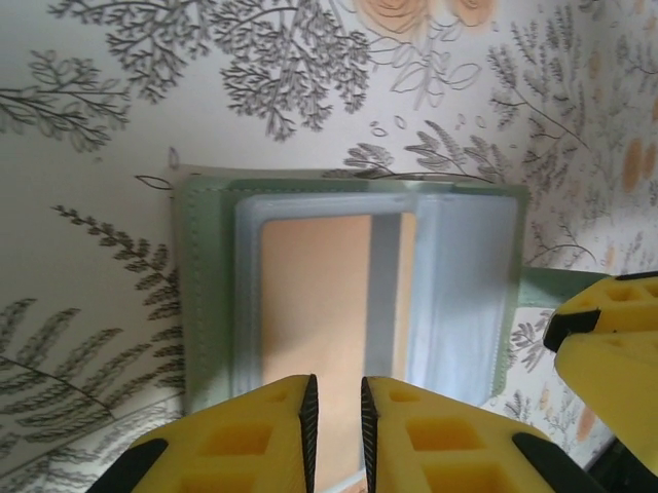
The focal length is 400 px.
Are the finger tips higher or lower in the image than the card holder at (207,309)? The finger tips are lower in the image.
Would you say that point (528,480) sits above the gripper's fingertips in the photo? No.
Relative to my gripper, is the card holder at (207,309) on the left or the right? That's left.
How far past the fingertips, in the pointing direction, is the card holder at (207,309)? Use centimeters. 1.4 cm from the fingertips.
